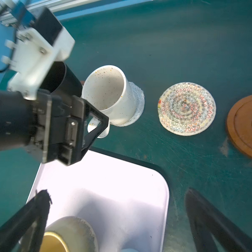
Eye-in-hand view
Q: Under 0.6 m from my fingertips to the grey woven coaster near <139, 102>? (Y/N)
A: Y
